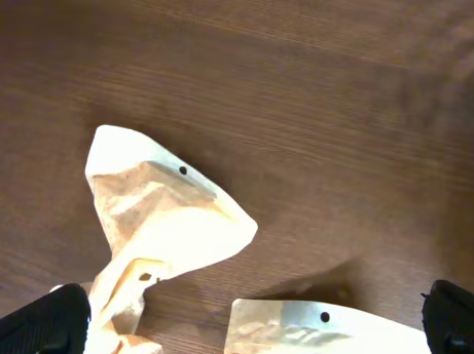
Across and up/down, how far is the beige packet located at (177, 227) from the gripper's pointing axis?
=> 6.4 cm left / 6.7 cm down
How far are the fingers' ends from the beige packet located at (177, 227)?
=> 16.7 cm
